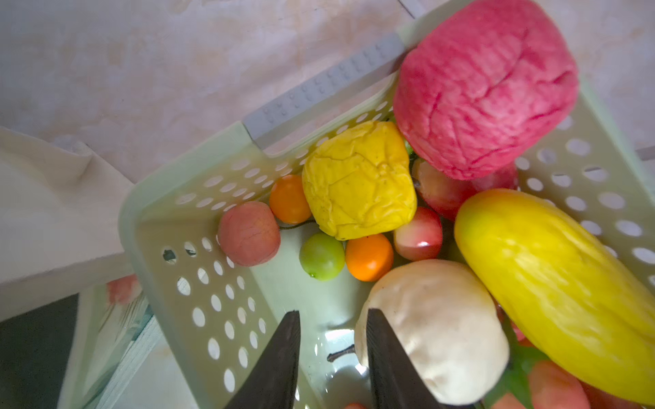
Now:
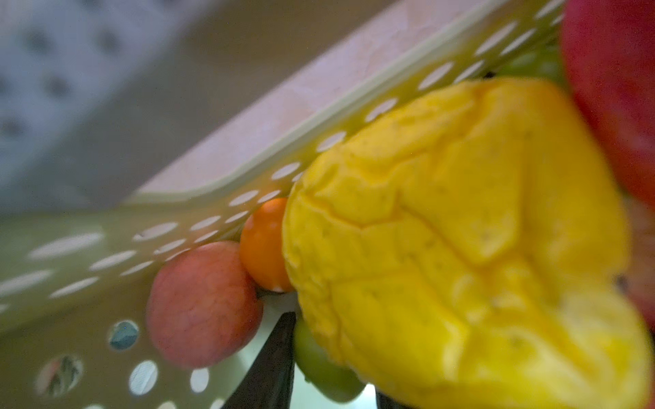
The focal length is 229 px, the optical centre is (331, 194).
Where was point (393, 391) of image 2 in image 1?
on the gripper
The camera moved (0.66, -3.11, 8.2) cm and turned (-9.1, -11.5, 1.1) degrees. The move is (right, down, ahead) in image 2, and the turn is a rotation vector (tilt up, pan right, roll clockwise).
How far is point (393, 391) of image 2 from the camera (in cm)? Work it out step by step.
Same point in image 1: it moves with the camera, so can't triangulate
Depth ≈ 4.4 cm
